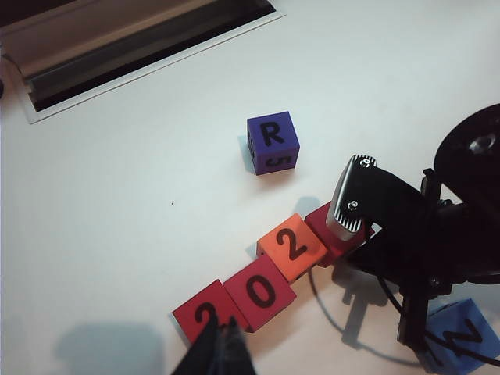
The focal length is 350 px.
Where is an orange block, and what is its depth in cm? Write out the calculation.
Position in the image: (292, 245)
Opposite edges: (274, 229), (306, 270)
Span in the image = √((306 - 274)² + (270 - 229)²) = 52 px
Real span ≈ 5.1 cm
Depth = focal length × real span / span in the image = 350 × 5.1 / 52 = 34.3 cm
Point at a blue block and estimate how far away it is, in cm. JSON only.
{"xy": [458, 323], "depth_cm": 32.2}
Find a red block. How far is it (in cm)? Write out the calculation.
Position in the image: (191, 316)
Opposite edges: (185, 335), (233, 303)
Span in the image = √((233 - 185)² + (335 - 303)²) = 58 px
Real span ≈ 5.0 cm
Depth = focal length × real span / span in the image = 350 × 5.0 / 58 = 30.2 cm
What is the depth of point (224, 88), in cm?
49.1
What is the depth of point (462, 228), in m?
0.261
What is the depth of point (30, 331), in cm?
36.0
